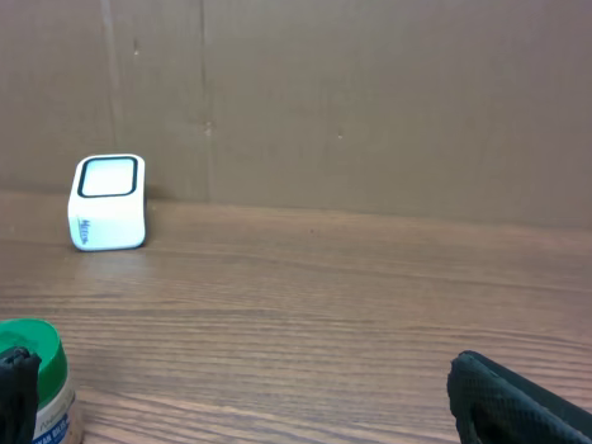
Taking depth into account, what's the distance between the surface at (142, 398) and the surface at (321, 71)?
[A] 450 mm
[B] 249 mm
[A]
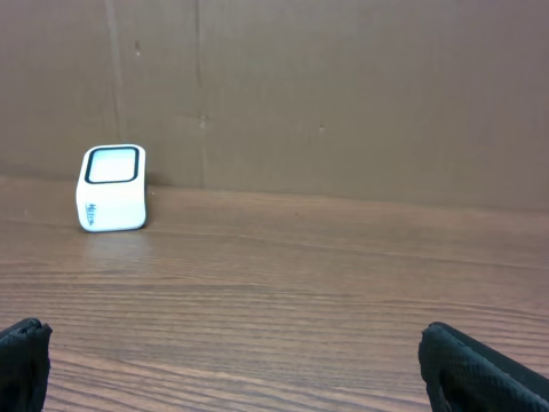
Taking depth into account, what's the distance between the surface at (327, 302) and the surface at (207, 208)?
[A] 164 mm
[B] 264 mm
[B]
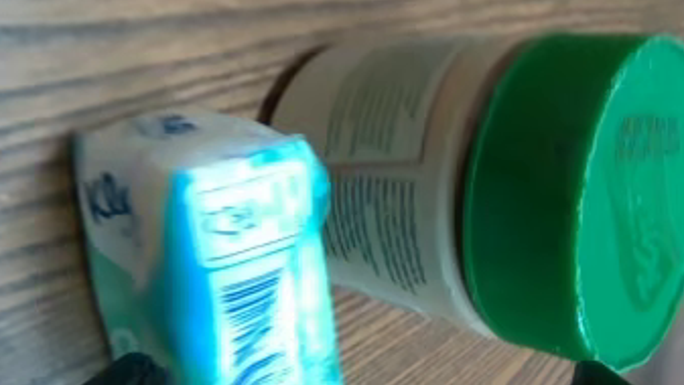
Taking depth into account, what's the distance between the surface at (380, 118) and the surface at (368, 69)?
17 mm
